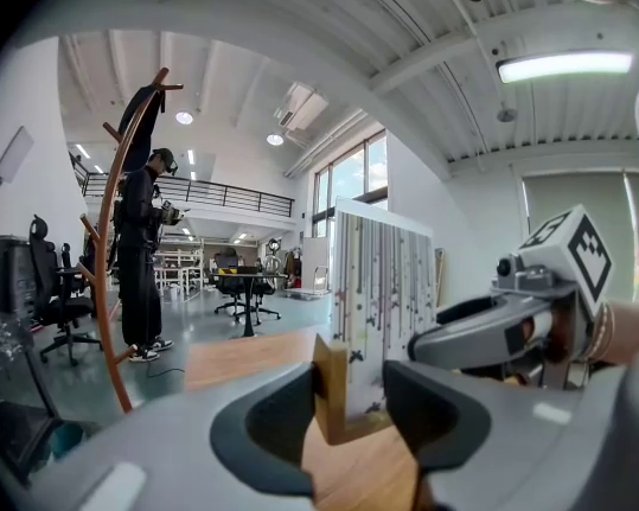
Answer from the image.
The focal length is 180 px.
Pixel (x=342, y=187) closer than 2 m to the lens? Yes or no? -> no
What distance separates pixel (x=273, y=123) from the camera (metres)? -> 4.75
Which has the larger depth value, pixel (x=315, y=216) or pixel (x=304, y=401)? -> pixel (x=315, y=216)
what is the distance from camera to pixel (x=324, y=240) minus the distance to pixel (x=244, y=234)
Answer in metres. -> -1.66
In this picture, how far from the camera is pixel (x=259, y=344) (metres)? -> 0.68
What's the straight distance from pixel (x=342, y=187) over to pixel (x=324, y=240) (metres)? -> 1.64
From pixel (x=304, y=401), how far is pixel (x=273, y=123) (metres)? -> 6.29
